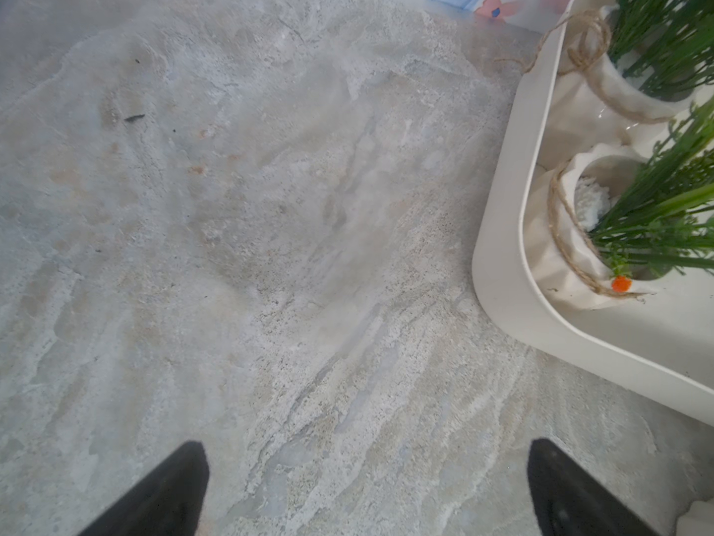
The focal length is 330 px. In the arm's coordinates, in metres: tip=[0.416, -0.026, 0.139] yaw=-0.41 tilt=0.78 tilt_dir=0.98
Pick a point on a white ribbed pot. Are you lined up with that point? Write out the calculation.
White ribbed pot: at (610, 163)
Going straight down, the gripper lands at: (335, 408)
Error right in the picture ≈ 0.152 m
Error up in the picture ≈ 0.129 m
Picture right, in the arm's axes = (cos(yaw), sin(yaw)) = (cos(-0.41), sin(-0.41)) = (0.917, -0.399)
Picture up, in the arm's axes = (-sin(yaw), cos(yaw)) = (0.399, 0.917)
Move = error right × picture right + error up × picture up = 0.152 × (0.917, -0.399) + 0.129 × (0.399, 0.917) = (0.191, 0.058) m
New position = tip + move = (0.416, -0.026) + (0.191, 0.058) = (0.607, 0.032) m
Distance to move = √(0.191² + 0.058²) = 0.200 m
Lined up (within 0.02 m)? 0.200 ≥ 0.02, so no
